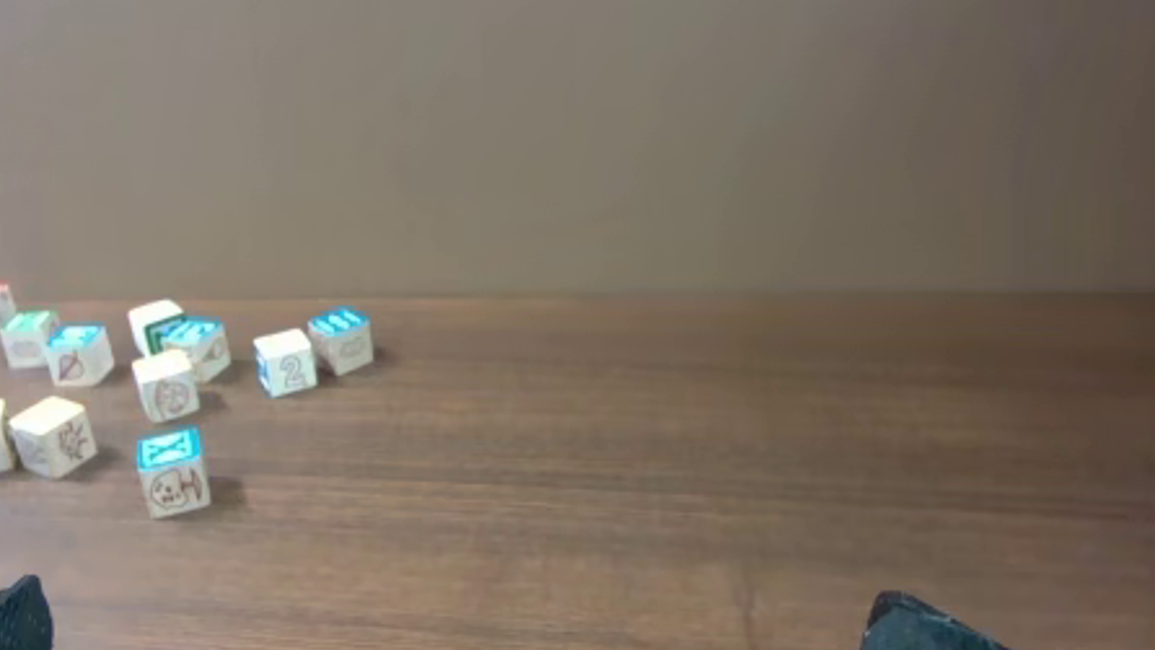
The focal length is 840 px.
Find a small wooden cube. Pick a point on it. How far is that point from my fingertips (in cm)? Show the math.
Where the fingertips would meet: at (454, 632), depth: about 9.5 cm
Small wooden cube: at (53, 431), depth: about 44.7 cm
Ahead = object depth - fingertip depth = 44.7 - 9.5 = 35.2 cm
Right of the fingertips: about -21.5 cm
Down from the fingertips: about 2.3 cm
Straight-line distance = sqrt(ahead^2 + right^2 + down^2) = sqrt(35.2^2 + (-21.5)^2 + 2.3^2) = 41.3 cm
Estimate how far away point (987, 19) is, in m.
0.527
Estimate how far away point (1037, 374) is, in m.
0.495
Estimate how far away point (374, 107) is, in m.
0.597
